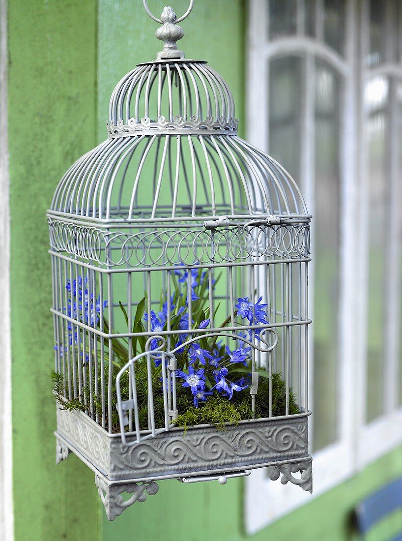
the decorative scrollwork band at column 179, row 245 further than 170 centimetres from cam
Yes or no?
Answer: no
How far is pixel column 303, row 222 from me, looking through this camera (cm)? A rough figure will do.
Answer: 98 centimetres
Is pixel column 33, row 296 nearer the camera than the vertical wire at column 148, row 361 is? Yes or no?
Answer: no
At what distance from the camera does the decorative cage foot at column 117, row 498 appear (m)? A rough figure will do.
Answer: 0.92 metres
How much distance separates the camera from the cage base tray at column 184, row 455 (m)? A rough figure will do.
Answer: 0.94 metres
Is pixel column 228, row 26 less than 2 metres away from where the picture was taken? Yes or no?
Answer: yes
